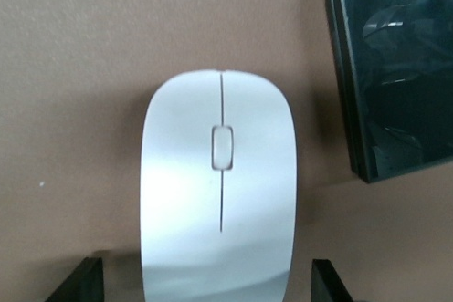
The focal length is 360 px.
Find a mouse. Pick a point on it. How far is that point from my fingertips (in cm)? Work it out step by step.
Where the fingertips would meet: pixel (208, 267), depth ≈ 16.4 cm
Mouse: pixel (216, 198), depth ≈ 13.3 cm
Ahead = object depth − fingertip depth = 13.3 − 16.4 = -3.1 cm
Right of the fingertips ≈ 0.5 cm
Down from the fingertips ≈ -3.8 cm
Total distance = √(ahead² + right² + down²) = √((-3.1)² + 0.5² + (-3.8)²) = 4.9 cm
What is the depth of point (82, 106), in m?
0.139
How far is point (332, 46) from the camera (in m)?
0.146
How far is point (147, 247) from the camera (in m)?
0.136
